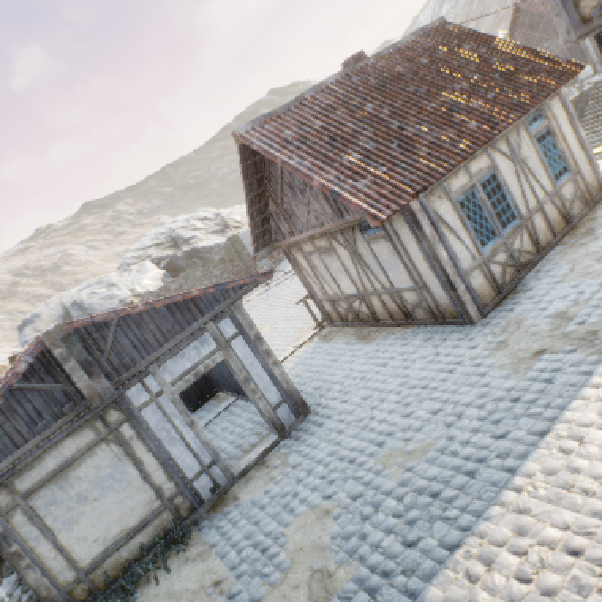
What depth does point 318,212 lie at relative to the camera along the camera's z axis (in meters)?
12.0

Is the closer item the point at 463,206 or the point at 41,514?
the point at 41,514

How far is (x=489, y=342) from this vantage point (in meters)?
9.69

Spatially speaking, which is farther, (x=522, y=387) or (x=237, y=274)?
(x=237, y=274)

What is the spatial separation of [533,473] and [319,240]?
8139 millimetres

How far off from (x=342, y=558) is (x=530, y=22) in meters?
33.8

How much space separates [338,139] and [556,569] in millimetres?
8749

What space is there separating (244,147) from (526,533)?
9.46 meters

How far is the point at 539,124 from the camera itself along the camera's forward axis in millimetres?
11843

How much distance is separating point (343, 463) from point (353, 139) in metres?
6.73

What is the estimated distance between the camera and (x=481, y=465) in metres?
6.95

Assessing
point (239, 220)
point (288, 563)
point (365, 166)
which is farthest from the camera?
point (239, 220)

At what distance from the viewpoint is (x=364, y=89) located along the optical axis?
40.6 ft

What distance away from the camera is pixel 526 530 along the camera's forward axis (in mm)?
5701

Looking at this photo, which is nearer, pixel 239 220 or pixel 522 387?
pixel 522 387

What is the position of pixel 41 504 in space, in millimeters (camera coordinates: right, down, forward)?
(-4443, 3477, 8593)

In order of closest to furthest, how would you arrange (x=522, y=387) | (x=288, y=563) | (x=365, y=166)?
1. (x=288, y=563)
2. (x=522, y=387)
3. (x=365, y=166)

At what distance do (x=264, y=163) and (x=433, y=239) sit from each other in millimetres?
4793

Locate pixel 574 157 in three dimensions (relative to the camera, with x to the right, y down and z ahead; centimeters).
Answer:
(658, -348, 1232)

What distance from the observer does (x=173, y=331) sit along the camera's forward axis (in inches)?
384

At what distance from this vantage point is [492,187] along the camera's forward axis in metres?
11.0

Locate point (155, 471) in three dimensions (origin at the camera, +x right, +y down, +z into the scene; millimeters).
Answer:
(-2752, 3206, 9519)

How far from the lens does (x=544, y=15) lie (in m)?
28.8
